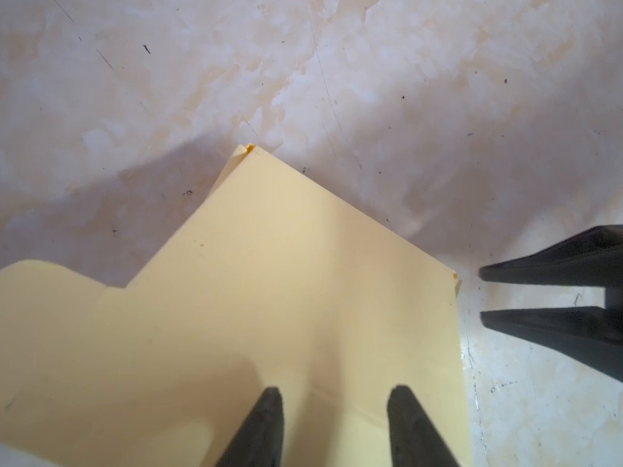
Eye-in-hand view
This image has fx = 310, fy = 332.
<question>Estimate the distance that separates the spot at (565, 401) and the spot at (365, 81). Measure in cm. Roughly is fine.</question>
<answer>29 centimetres</answer>
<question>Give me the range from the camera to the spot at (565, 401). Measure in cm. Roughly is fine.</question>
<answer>24 centimetres</answer>
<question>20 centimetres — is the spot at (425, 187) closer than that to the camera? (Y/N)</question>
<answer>N</answer>
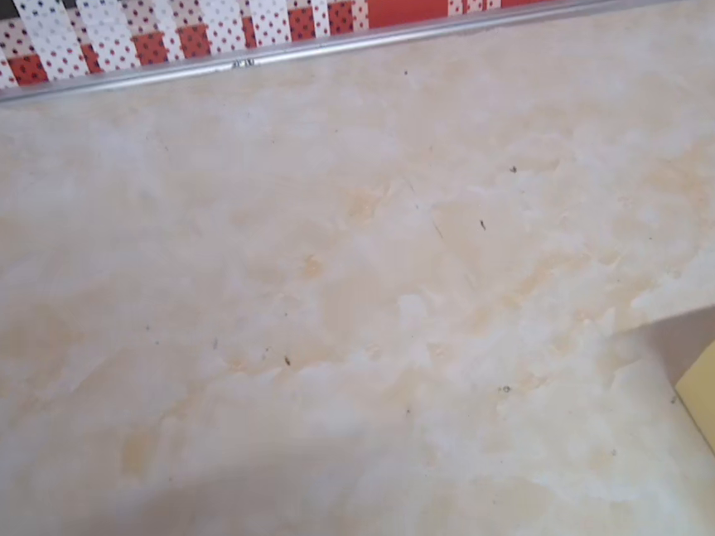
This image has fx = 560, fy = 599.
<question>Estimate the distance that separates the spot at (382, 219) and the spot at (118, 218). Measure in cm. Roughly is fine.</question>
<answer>14 centimetres</answer>
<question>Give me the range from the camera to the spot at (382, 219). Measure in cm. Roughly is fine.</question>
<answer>31 centimetres</answer>
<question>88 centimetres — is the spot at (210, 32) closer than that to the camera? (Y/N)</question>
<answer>Y</answer>
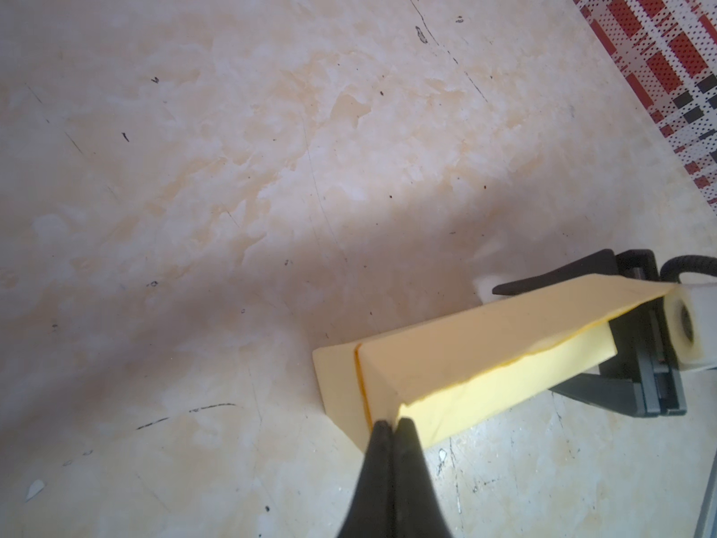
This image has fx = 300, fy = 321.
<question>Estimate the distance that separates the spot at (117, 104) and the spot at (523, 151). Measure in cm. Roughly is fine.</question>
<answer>37 centimetres</answer>
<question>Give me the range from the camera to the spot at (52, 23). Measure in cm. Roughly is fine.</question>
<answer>22 centimetres</answer>
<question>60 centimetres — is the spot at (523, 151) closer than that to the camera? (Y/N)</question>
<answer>Y</answer>
